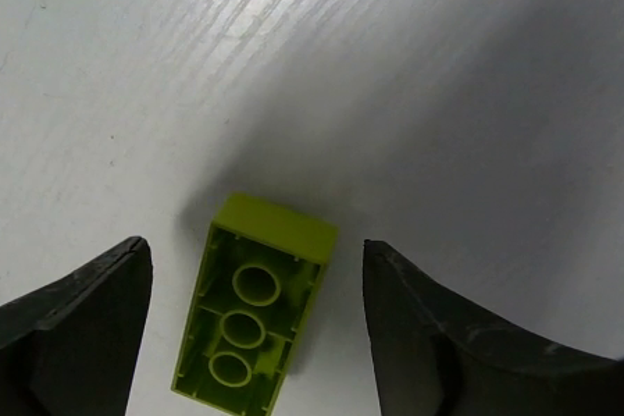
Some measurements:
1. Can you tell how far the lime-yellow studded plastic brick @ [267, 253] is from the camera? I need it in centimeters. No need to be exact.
15
